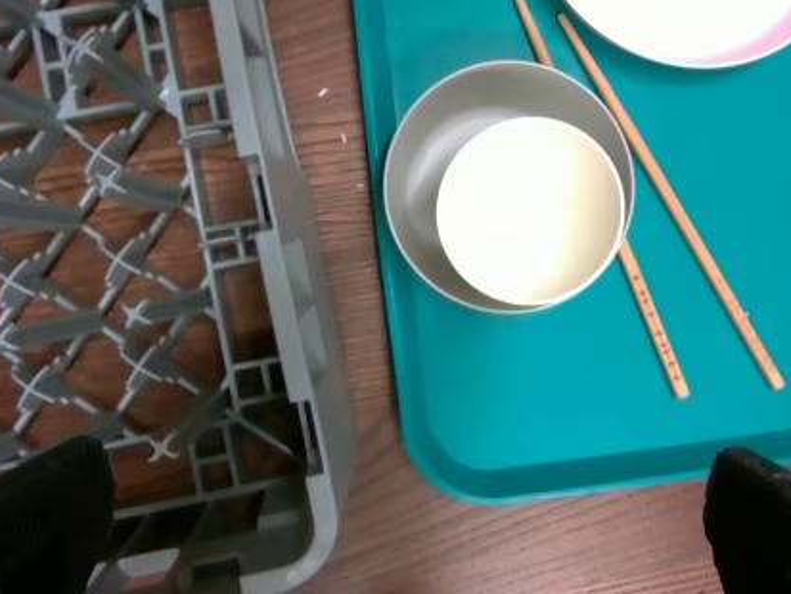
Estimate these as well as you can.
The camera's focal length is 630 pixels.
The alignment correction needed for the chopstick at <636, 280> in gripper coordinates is 12.4 cm right and 9.3 cm down.
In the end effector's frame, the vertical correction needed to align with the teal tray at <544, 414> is 15.9 cm down.
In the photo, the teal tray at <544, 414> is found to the right of the gripper.
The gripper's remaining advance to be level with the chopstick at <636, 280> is 23.0 cm.
